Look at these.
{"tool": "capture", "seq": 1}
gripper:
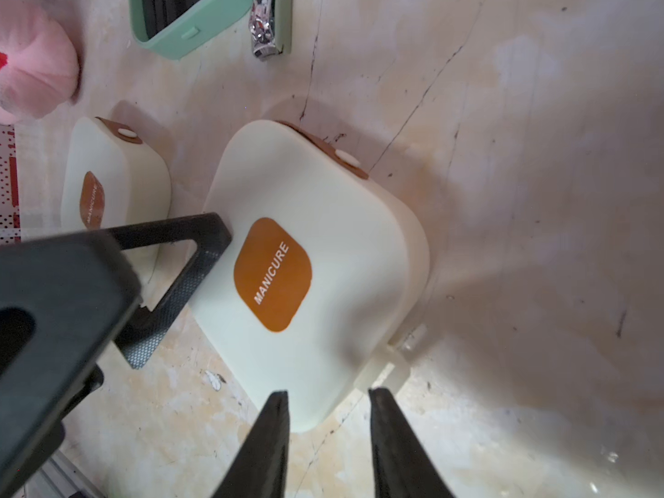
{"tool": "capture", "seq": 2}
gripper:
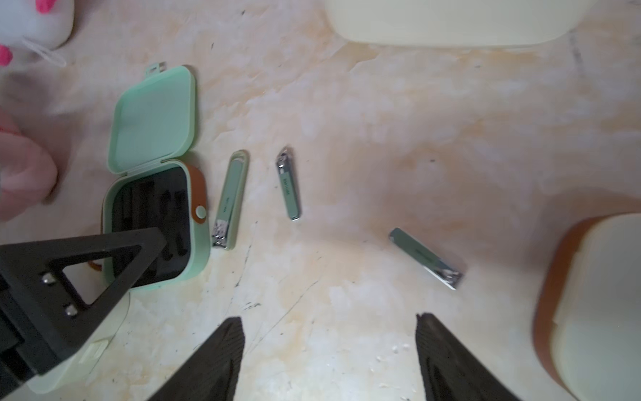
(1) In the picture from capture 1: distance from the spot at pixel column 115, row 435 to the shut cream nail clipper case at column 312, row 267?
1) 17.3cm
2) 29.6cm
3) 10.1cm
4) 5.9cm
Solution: 2
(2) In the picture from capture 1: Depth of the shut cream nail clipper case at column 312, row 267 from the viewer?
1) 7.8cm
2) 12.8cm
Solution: 2
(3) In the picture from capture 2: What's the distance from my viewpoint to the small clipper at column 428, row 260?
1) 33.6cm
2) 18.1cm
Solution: 2
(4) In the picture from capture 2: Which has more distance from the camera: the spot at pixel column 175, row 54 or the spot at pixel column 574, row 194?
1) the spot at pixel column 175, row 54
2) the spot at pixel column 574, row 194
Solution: 1
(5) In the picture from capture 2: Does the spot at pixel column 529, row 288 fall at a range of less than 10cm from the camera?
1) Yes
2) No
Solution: 2
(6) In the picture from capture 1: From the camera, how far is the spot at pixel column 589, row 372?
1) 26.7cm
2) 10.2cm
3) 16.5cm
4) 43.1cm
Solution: 2
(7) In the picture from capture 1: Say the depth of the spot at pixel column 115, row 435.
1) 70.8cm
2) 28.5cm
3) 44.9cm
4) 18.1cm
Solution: 2
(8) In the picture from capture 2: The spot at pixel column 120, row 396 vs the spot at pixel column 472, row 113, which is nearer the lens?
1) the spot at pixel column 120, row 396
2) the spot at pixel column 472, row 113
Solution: 2
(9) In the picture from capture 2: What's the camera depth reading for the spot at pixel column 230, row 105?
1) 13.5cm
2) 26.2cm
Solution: 2
